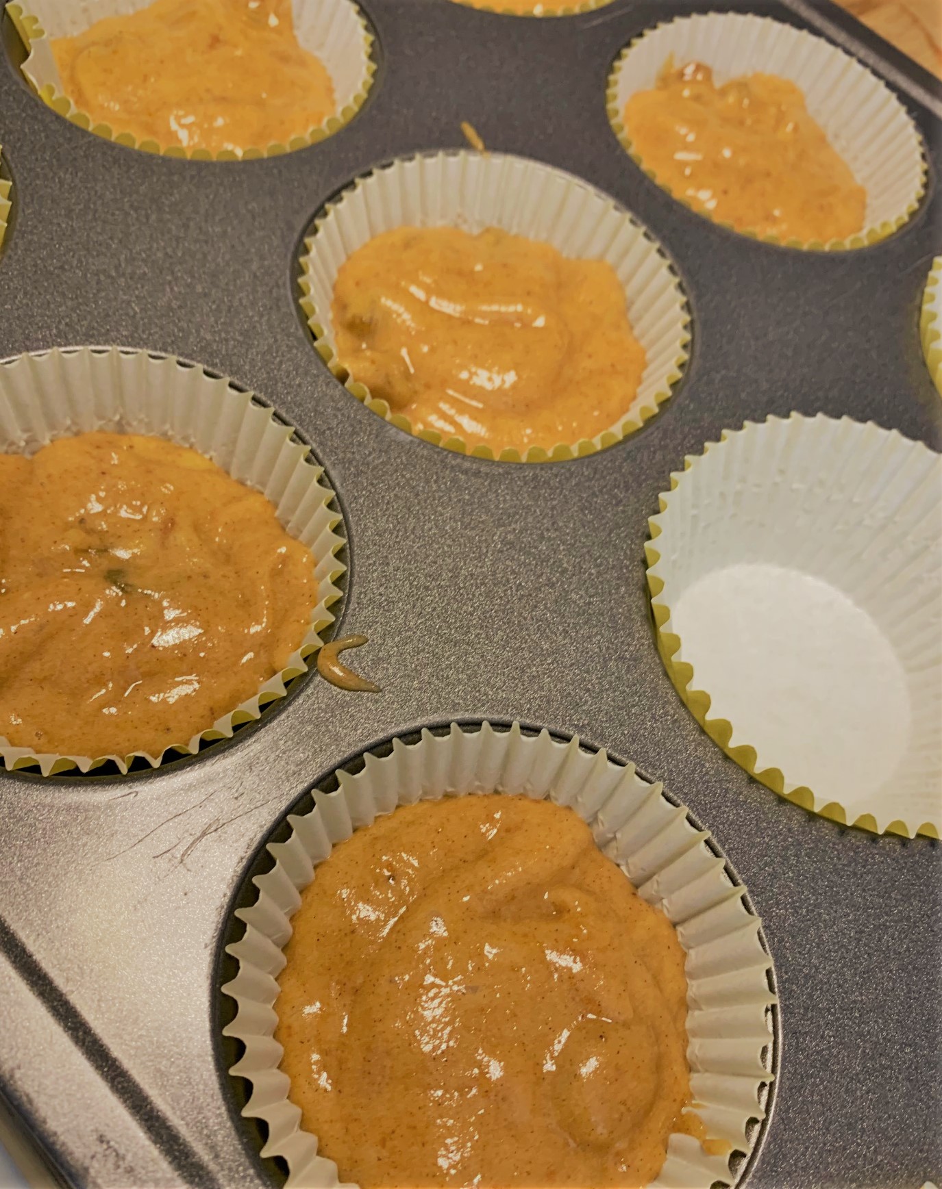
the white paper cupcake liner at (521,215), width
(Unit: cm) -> 6.8 cm.
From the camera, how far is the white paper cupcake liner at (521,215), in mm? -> 264 mm.
